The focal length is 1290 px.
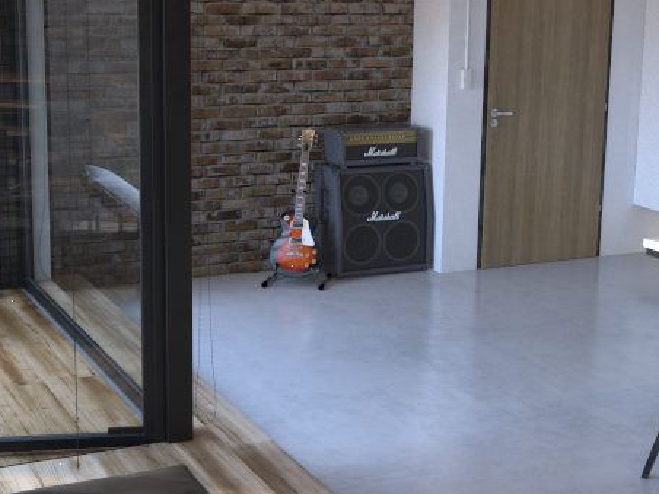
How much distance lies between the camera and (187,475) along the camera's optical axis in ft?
12.3

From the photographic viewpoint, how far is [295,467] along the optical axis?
196 inches

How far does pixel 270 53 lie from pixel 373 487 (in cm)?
377

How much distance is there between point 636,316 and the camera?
7457 millimetres

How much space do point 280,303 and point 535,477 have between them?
2.79 meters

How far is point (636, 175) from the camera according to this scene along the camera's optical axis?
29.3ft

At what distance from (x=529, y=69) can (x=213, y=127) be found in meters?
2.10

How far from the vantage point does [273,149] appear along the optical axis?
8242 mm

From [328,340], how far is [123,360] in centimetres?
219

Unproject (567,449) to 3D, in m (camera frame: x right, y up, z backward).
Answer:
(1.01, -0.86, -5.45)

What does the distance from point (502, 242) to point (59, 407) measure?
4.30 meters

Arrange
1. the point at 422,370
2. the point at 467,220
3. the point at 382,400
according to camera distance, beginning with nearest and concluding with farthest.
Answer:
the point at 382,400, the point at 422,370, the point at 467,220

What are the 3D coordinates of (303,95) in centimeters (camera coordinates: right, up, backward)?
(-16, 97, -825)

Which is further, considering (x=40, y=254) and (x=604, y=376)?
(x=604, y=376)

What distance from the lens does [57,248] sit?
4766mm

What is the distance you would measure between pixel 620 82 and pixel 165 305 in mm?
4866

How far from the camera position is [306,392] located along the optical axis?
6.12m

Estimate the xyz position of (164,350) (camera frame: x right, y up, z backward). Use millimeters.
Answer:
(-615, -386, -4880)

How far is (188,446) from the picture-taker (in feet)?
16.1

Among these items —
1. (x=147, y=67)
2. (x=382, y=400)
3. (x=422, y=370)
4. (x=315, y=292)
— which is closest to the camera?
(x=147, y=67)

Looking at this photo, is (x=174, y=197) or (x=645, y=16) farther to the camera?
(x=645, y=16)

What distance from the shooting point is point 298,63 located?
8.20 m

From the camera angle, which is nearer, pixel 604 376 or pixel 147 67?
pixel 147 67
